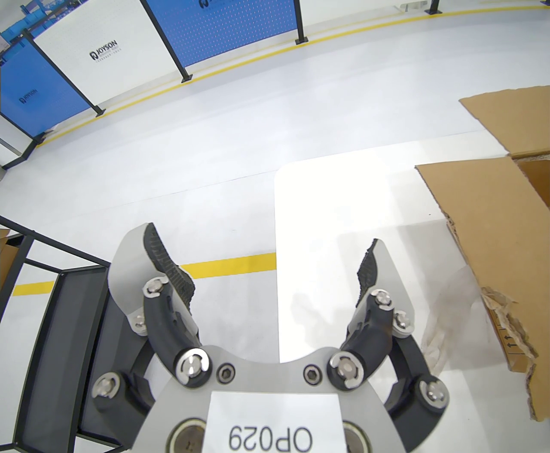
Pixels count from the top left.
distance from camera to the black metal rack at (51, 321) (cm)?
81.2 centimetres
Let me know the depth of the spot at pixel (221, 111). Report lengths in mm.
1842 millimetres
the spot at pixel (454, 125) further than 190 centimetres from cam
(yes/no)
no
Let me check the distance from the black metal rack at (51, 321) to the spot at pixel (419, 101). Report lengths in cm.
244.0 centimetres
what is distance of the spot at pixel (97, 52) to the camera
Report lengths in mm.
1995 millimetres
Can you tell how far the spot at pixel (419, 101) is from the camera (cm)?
135.2 centimetres
